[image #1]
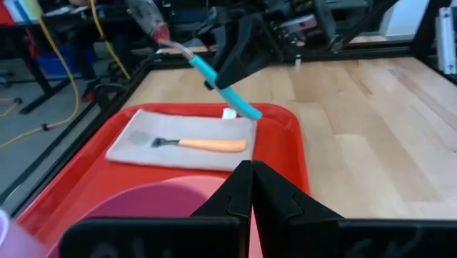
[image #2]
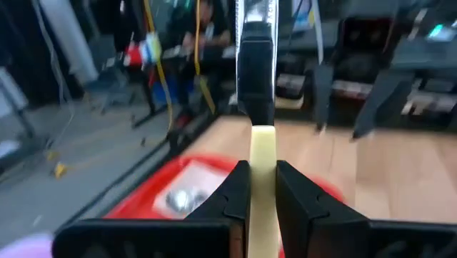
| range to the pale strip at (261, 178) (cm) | 9.5 |
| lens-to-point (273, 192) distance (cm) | 8.9 |
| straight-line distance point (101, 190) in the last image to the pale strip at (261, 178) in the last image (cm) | 197.0 |
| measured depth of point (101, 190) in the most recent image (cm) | 174.2 |
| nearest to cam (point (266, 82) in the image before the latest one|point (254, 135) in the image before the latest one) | point (254, 135) in the image before the latest one |
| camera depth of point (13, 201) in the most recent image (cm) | 178.1 |
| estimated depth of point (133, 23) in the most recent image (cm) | 351.7 |
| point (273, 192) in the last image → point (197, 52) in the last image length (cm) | 196.2 |
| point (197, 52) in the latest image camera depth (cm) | 190.8 |
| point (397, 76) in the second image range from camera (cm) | 22.4 |
